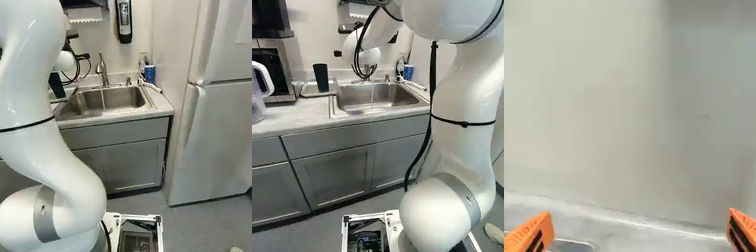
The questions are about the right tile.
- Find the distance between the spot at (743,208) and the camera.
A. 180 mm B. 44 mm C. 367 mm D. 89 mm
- C
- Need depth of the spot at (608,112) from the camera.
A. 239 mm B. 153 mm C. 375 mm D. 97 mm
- C
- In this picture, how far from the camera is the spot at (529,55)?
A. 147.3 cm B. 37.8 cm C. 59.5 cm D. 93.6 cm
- B
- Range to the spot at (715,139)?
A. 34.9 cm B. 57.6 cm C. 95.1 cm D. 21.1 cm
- A
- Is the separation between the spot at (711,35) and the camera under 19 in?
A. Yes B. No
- A
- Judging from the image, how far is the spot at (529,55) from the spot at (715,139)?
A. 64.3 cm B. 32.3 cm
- B
